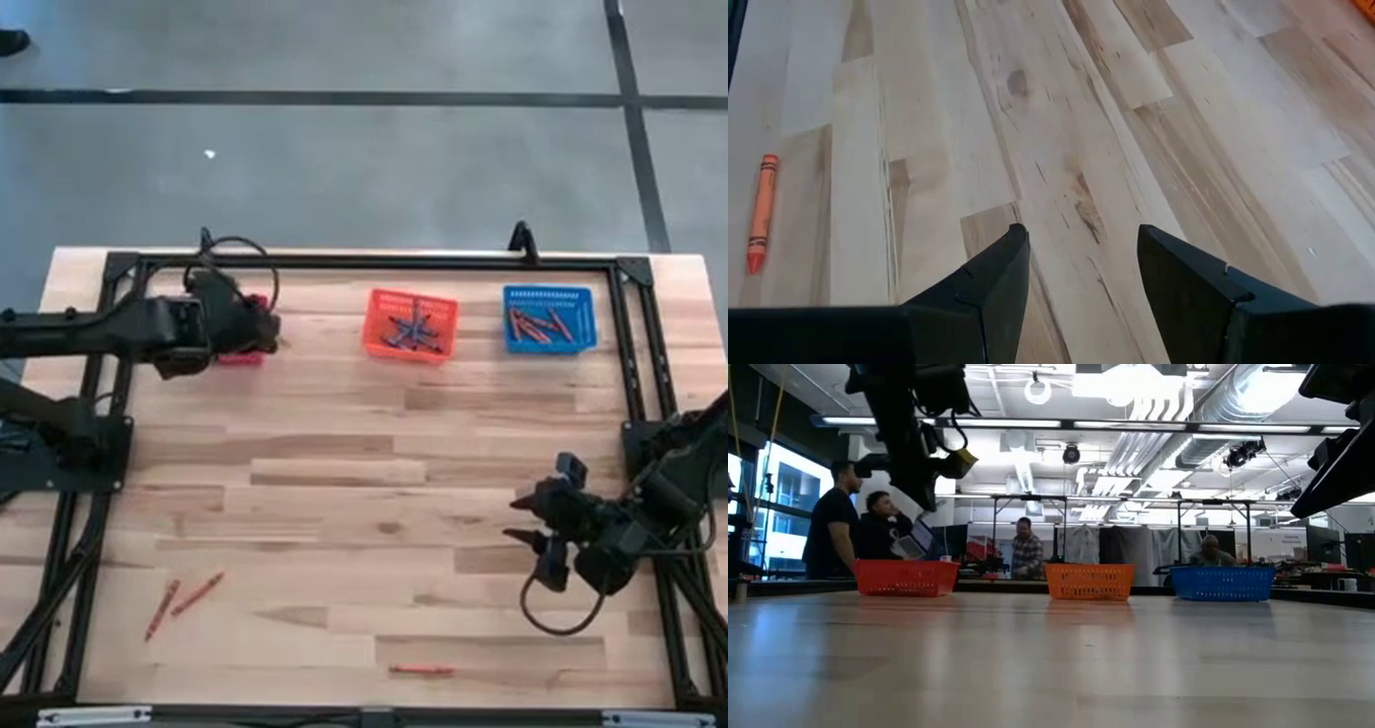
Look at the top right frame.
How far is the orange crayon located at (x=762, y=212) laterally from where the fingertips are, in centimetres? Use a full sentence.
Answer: Measured left/right from the fingertips, the orange crayon located at (x=762, y=212) sits 21.9 centimetres left.
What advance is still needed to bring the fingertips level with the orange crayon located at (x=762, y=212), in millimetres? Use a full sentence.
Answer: In the pointing direction, the distance still to close between the jaws and the orange crayon located at (x=762, y=212) is 110 millimetres.
